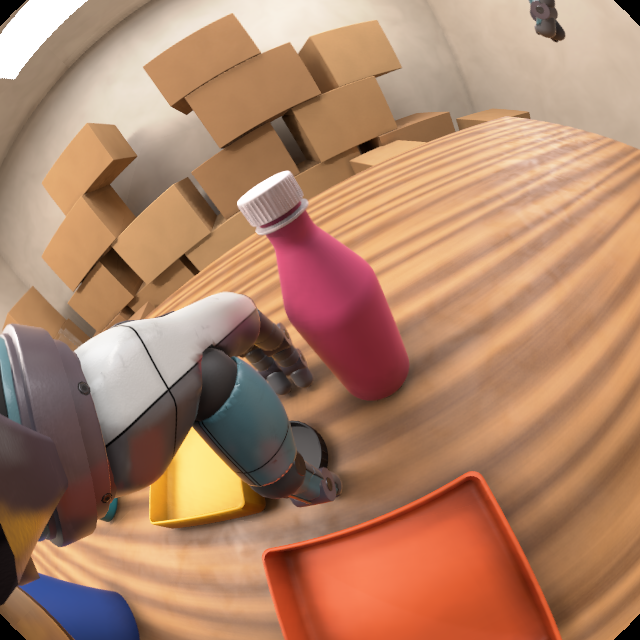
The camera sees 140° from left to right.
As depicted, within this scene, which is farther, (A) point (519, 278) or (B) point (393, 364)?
(A) point (519, 278)

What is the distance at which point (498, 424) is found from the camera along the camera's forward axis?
142 mm

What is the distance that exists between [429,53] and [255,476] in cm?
348.0

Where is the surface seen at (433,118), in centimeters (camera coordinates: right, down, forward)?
(88.0, -156.2, 147.3)

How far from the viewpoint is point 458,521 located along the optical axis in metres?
0.111

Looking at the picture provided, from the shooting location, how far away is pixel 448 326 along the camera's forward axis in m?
0.213

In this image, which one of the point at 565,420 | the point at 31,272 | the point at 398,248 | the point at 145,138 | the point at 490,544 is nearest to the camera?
the point at 490,544

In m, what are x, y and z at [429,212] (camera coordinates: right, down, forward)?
(0.161, -0.158, 0.340)

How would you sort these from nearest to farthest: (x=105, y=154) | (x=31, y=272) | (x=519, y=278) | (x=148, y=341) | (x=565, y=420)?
(x=148, y=341), (x=565, y=420), (x=519, y=278), (x=105, y=154), (x=31, y=272)

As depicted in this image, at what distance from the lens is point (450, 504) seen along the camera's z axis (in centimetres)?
12.1

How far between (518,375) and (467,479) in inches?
3.46

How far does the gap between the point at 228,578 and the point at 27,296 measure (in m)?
3.005

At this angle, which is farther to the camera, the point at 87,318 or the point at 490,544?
the point at 87,318

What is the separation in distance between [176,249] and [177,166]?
0.948 m

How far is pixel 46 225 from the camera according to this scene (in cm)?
157.5

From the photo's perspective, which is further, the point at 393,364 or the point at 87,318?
the point at 87,318

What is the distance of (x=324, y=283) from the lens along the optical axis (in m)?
0.128

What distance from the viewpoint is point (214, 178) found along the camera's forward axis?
1484mm

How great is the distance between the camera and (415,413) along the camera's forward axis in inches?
7.06

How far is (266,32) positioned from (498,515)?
9.626ft

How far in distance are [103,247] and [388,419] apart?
2.143 meters

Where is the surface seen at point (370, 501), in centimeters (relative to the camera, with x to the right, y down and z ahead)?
(3.5, 12.6, 15.0)

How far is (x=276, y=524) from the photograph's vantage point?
0.533 feet
